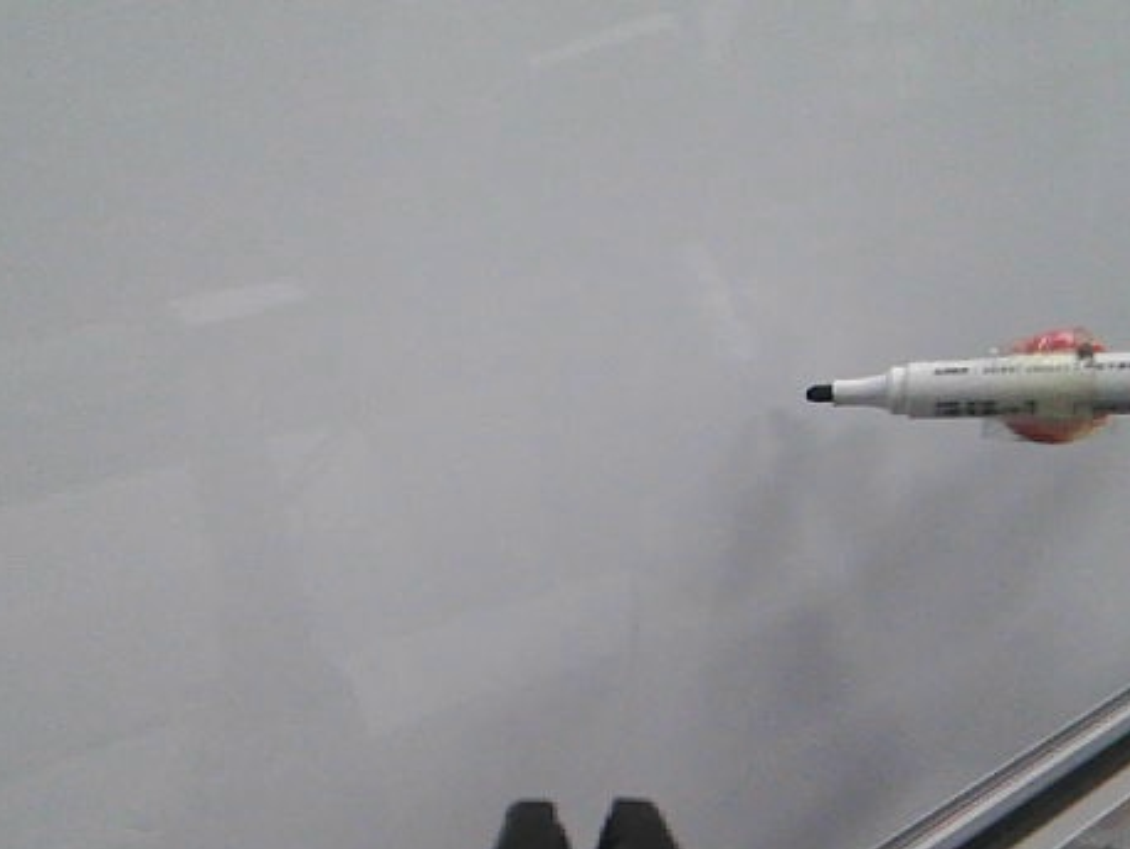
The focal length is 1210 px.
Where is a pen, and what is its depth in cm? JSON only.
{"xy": [1081, 383], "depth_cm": 29.2}
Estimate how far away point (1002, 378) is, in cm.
30.1
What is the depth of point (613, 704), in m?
0.324
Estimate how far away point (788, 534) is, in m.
0.347
